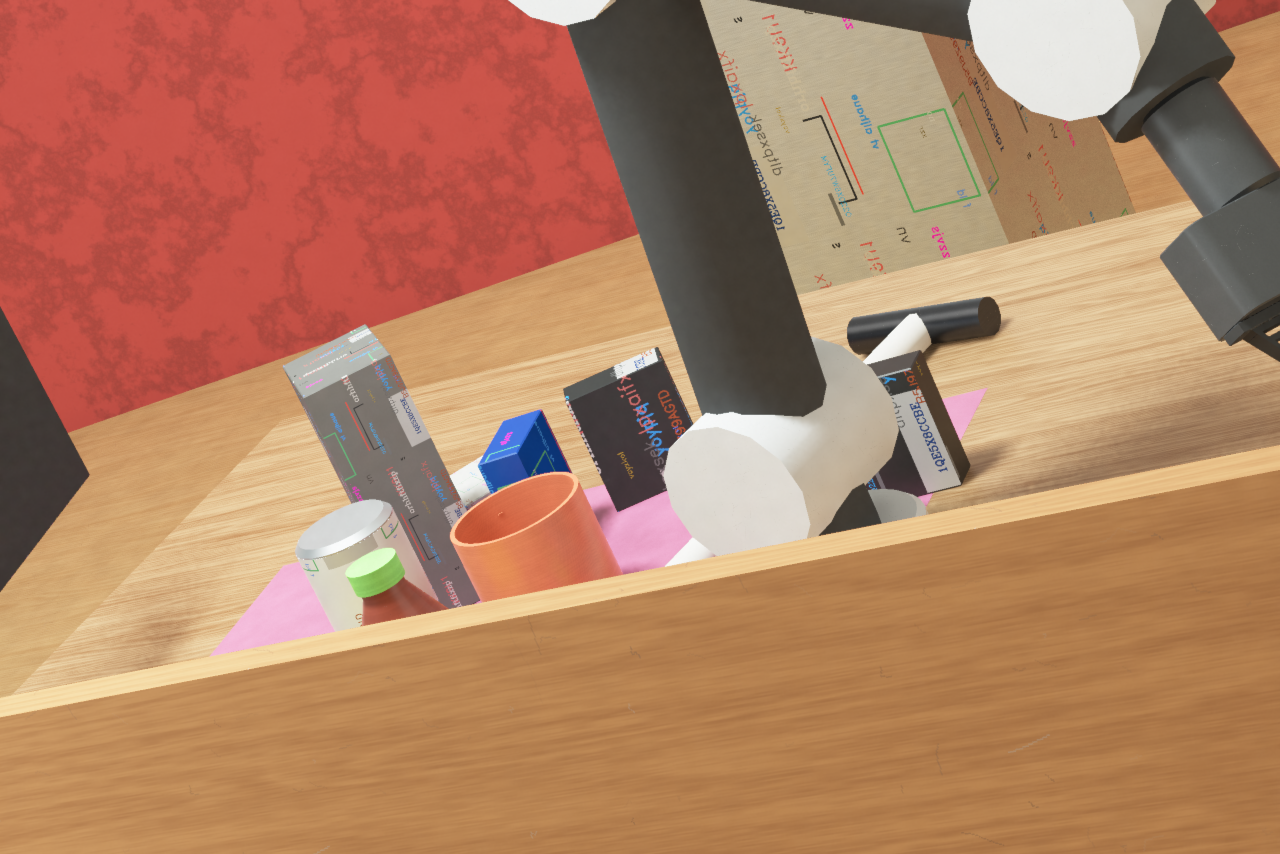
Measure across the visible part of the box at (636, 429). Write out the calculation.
Real size: about 7.0 cm
Edges: (589, 451), (685, 407)
Apparent size = sqrt((685 - 589)^2 + (451 - 407)^2) = 106 px
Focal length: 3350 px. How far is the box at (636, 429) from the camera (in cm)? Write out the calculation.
Depth = focal length * real size / apparent size = 3350 * 7.0 / 106 = 221.2 cm
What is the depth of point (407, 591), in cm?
183.2
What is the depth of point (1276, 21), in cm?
497.8
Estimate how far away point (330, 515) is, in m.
2.085
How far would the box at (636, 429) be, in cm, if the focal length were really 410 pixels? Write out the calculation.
Depth = focal length * real size / apparent size = 410 * 7.0 / 106 = 27.1 cm
